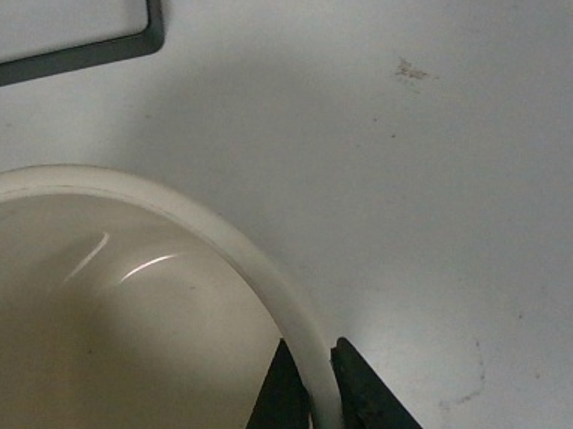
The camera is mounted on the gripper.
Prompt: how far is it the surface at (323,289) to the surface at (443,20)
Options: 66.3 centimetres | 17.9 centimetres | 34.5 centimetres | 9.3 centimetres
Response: 9.3 centimetres

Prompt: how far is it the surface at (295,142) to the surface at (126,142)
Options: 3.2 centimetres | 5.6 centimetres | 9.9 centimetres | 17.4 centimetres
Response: 5.6 centimetres

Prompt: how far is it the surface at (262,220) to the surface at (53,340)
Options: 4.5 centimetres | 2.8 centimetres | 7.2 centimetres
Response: 7.2 centimetres

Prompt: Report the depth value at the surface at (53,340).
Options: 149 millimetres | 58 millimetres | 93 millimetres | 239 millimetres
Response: 149 millimetres

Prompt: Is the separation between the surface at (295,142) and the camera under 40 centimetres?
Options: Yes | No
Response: Yes

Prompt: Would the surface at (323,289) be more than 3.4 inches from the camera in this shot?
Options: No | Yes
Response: Yes

